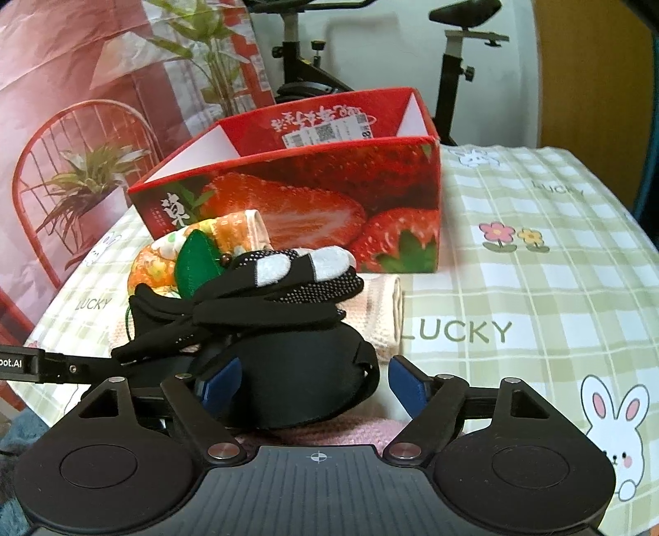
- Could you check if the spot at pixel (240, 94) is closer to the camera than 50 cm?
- nope
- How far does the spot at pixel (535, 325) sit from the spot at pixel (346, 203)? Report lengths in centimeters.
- 18.2 cm
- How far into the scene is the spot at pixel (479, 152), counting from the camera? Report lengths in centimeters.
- 43.8 cm
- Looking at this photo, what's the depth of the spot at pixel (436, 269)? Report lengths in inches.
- 10.5 in
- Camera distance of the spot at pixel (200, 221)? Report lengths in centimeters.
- 28.4 cm
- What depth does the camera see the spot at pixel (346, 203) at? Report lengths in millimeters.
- 236 mm
